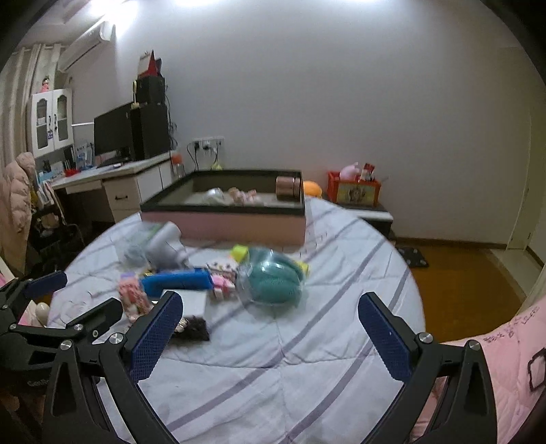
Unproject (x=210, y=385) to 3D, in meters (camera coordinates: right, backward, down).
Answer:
(-0.045, -0.129, 0.118)

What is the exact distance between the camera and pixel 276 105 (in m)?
1.19

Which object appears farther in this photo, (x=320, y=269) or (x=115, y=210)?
(x=115, y=210)

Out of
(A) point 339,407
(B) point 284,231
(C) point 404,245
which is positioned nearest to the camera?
(A) point 339,407

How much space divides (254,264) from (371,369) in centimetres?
14.8

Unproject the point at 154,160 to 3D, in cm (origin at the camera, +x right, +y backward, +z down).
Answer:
(-70.9, -110.7, -45.7)

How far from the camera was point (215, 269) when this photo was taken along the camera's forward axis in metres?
0.23

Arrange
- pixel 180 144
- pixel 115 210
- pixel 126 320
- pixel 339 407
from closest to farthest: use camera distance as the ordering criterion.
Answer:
pixel 339 407, pixel 126 320, pixel 115 210, pixel 180 144

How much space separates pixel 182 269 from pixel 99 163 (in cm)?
203.9

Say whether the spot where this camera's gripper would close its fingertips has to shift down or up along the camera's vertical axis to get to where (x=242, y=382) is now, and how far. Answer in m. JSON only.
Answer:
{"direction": "down", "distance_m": 0.079}

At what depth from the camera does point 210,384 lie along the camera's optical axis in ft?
0.42

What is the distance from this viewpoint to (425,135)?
111.8 centimetres

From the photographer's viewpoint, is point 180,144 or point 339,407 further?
point 180,144

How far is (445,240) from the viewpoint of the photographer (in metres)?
1.49

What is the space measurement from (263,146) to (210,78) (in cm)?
64.1

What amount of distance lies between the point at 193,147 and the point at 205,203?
4.079 feet

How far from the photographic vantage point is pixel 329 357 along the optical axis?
0.496 ft

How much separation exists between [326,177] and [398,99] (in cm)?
82.6

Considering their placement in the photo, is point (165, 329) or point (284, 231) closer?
point (165, 329)

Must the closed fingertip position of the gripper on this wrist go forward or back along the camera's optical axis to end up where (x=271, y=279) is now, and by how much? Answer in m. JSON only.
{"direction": "forward", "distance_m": 0.070}

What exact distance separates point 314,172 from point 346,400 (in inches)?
55.64

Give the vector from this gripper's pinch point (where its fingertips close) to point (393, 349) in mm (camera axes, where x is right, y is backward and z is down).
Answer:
(49, 65, 10)

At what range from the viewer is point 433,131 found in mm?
1088

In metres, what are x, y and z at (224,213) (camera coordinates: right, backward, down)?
(-0.064, -0.298, -0.030)

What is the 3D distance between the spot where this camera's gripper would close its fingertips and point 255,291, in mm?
80

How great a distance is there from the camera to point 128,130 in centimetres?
101.1

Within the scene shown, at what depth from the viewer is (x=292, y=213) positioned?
0.940 feet
